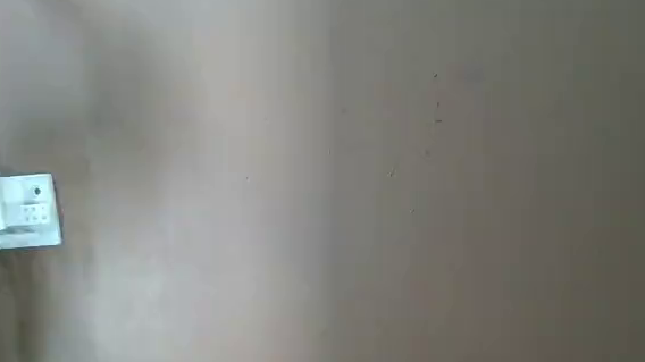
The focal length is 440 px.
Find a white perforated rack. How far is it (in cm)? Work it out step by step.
Pixel: (15, 207)
Endpoints: (17, 176), (17, 247)
Span in pixels = 247 − 176 = 71 px
True span ≈ 10.1 cm
Distance from the camera = focal length × true span ÷ span in pixels = 440 × 10.1 ÷ 71 = 62.6 cm
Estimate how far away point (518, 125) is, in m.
0.563
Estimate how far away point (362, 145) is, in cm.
58.0
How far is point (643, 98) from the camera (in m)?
0.549
